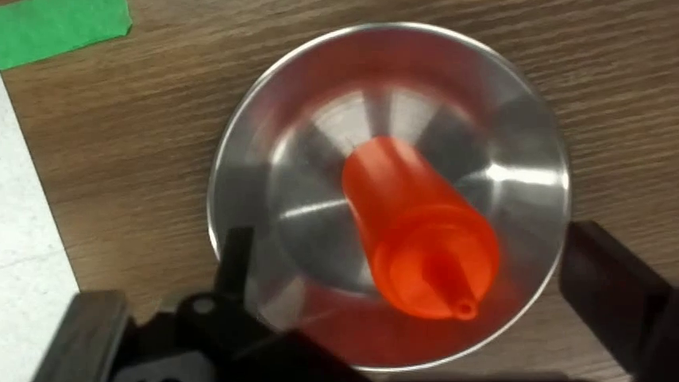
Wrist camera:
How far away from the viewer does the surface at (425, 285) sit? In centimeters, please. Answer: 16.4 centimeters
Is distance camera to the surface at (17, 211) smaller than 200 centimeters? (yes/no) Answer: Yes
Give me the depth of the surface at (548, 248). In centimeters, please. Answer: 23.6 centimeters
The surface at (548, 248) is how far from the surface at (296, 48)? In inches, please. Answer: 5.1 inches
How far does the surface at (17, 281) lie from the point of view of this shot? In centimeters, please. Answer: 99.3 centimeters
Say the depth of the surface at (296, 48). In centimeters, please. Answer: 23.9 centimeters
